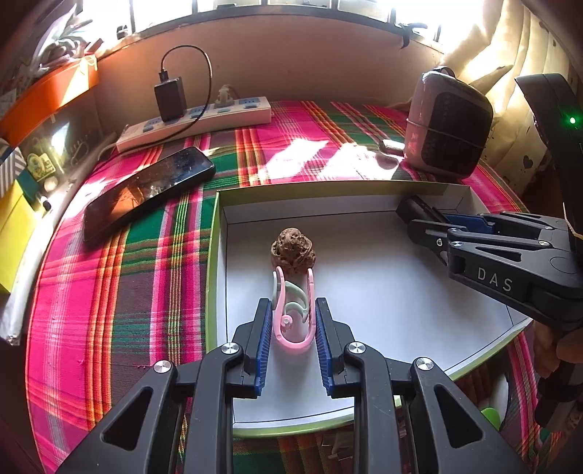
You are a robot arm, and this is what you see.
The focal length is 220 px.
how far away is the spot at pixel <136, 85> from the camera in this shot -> 0.290 metres
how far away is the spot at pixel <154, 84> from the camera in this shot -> 0.305 metres
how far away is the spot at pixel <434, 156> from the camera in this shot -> 0.210 metres
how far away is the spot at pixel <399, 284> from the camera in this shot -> 0.146 metres
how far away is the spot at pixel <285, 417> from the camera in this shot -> 0.096 metres
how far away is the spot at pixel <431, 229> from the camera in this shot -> 0.139 metres
